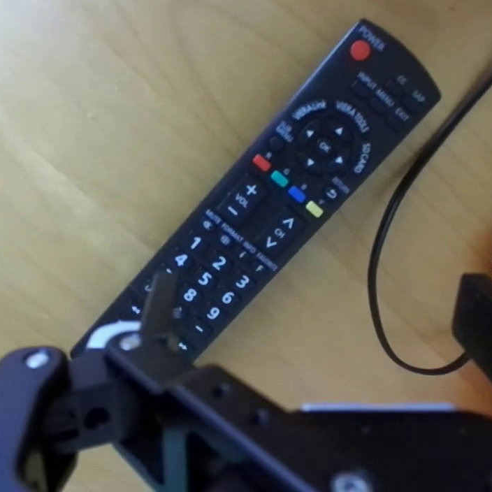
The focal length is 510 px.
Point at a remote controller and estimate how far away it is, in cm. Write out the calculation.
Position in the image: (370, 92)
Edges: (218, 183), (295, 252)
Size in pixels = sqrt((295 - 218)^2 + (252 - 183)^2) = 103 px
Real size: about 4.7 cm
Distance from the camera = focal length * real size / size in pixels = 510 * 4.7 / 103 = 23.3 cm
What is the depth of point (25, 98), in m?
0.24
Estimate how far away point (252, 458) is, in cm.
7.6
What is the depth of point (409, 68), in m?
0.21
